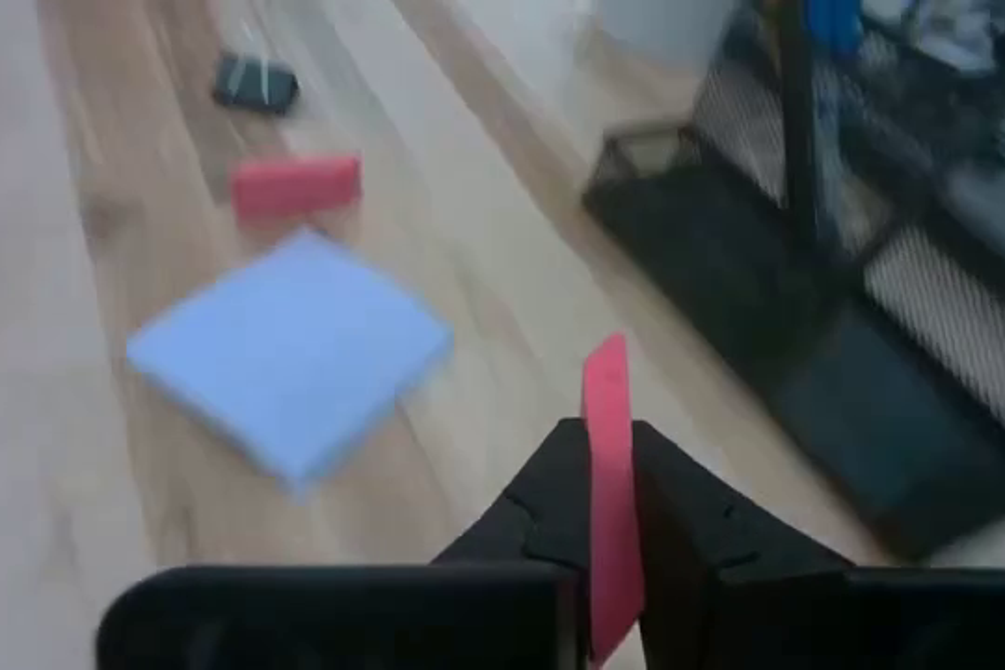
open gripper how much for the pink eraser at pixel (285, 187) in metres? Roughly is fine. Around 0.02 m across.
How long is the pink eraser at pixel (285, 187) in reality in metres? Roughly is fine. 0.05 m, roughly.
